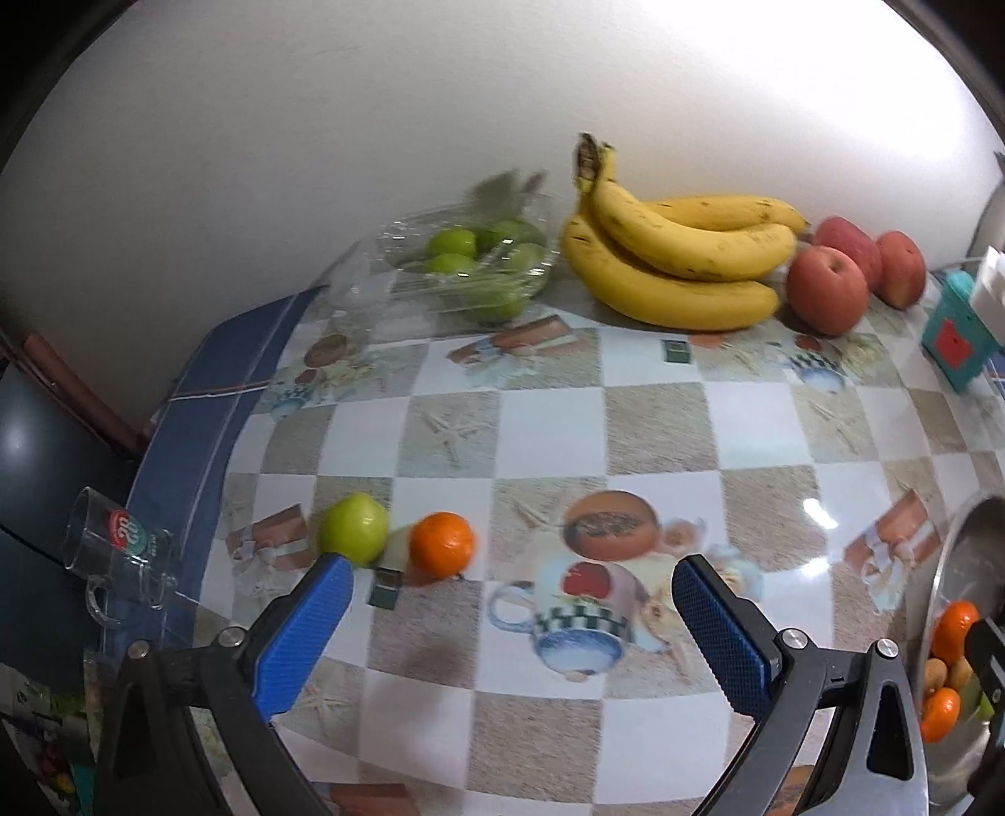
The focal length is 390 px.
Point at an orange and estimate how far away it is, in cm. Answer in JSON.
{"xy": [441, 545], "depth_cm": 18.6}
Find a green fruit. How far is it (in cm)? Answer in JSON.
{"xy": [353, 525], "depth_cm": 19.9}
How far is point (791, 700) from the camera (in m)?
0.044
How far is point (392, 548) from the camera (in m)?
0.221
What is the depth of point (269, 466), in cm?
27.1
